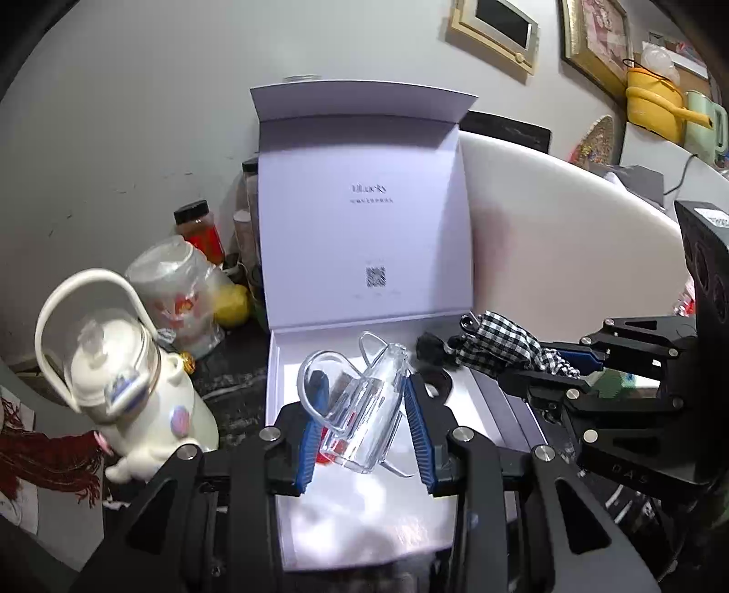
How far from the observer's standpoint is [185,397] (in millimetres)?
172

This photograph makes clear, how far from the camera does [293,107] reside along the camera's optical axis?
0.726 feet

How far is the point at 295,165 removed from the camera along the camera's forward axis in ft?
0.816

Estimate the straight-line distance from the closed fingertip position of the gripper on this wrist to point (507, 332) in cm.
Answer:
8.3

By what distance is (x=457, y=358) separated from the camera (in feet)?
0.520

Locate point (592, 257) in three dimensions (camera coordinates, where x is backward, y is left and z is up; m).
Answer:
(-0.190, -0.210, 0.047)

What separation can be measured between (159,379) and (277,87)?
258 millimetres

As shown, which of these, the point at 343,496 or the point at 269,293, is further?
the point at 269,293

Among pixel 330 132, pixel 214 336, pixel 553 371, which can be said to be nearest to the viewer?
pixel 553 371

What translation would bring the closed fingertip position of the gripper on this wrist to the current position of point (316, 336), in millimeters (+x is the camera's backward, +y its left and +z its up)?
(-158, 48, 5)

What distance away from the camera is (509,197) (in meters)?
0.235

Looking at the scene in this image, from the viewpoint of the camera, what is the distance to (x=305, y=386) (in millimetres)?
102

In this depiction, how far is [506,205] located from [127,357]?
1.119 feet

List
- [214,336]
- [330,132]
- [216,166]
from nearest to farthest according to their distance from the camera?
[330,132]
[214,336]
[216,166]

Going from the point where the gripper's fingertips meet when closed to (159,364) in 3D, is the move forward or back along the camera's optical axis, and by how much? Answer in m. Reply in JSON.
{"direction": "forward", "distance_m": 0.027}

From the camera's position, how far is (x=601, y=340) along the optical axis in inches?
4.83

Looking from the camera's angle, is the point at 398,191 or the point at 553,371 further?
the point at 398,191

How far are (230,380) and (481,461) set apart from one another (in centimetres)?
30.0

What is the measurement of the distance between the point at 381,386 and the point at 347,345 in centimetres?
19.5

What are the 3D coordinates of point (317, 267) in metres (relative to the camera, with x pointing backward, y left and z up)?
(-0.271, 0.045, 0.041)

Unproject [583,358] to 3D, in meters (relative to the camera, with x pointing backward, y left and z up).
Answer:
(-0.124, -0.129, -0.029)

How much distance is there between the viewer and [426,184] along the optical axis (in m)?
0.272

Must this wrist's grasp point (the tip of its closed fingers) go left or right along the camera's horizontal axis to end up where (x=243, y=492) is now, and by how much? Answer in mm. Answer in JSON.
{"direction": "left", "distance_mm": 30}

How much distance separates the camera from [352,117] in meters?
0.248

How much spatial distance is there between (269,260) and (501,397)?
270 millimetres

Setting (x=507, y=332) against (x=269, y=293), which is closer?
(x=507, y=332)

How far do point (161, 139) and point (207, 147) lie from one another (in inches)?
3.44
